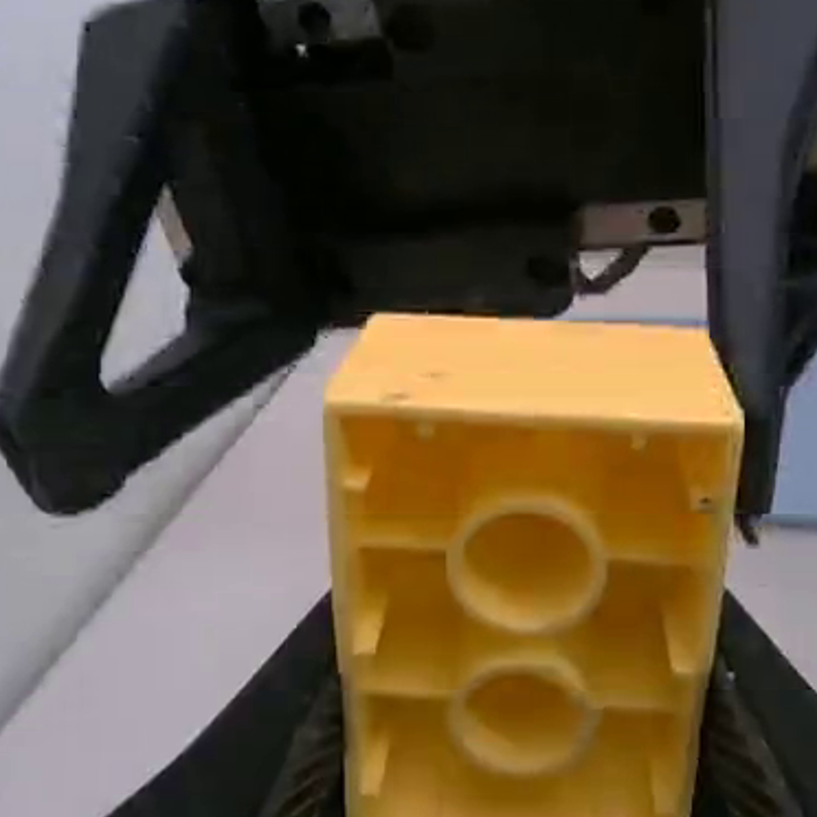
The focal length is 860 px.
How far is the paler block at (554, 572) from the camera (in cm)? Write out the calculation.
Physical size ~ 3.2 cm
Edges: (332, 572), (723, 572)
Size in pixels = 723 - 332 = 391 px
Depth = focal length * physical size / size in pixels = 860 * 3.2 / 391 = 7.0 cm
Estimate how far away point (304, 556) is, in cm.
56.9
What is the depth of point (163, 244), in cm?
61.9
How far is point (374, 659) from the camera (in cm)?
7.4
